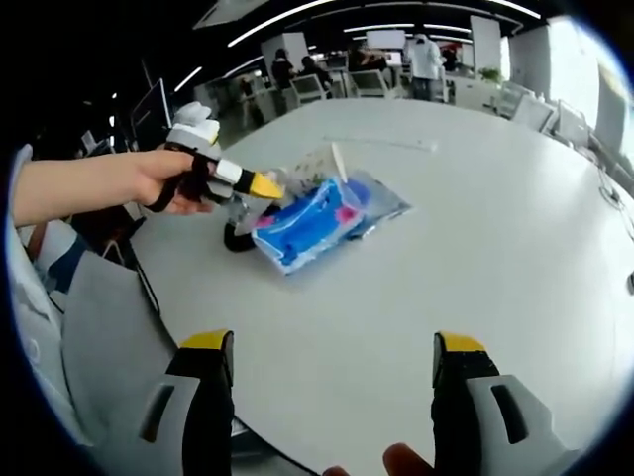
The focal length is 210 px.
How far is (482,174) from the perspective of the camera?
32.4cm

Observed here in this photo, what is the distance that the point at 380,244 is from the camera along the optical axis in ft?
0.861

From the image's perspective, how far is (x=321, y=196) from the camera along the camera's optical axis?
26.4 centimetres

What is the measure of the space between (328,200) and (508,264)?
258 mm

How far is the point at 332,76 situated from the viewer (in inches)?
111.51

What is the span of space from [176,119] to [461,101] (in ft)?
10.496

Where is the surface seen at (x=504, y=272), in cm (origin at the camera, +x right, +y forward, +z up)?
(21.9, 19.2, -3.8)

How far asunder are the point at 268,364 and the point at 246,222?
20.4cm

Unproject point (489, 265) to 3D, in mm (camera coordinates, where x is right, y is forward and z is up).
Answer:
(201, 205, -29)

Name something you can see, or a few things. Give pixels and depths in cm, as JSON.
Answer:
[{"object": "round white table", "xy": [476, 228], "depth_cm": 24.5}, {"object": "blue packet", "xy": [307, 224], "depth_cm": 26.1}]

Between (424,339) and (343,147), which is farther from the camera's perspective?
(343,147)

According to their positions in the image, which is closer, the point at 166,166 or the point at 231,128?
the point at 166,166

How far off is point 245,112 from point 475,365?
540.4cm

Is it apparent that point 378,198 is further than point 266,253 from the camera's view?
Yes

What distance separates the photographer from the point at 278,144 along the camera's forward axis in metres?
0.595

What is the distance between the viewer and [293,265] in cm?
23.7

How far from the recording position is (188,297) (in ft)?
0.855

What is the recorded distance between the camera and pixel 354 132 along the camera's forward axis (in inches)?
21.33
